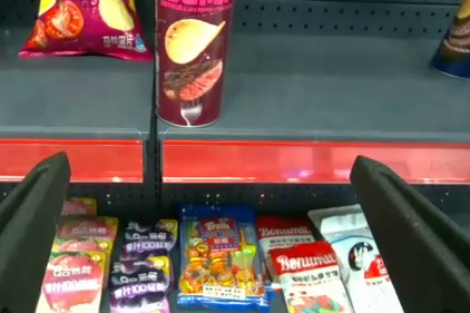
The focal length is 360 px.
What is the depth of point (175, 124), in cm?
34.3
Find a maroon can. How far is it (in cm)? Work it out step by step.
Position in the image: (195, 49)
Edges: (157, 51), (226, 51)
Size in pixels = 226 - 157 = 69 px
True size ~ 6.0 cm
Distance from the camera = focal length * true size / size in pixels = 360 * 6.0 / 69 = 31.3 cm
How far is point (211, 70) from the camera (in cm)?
31.1
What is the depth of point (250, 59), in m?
0.482
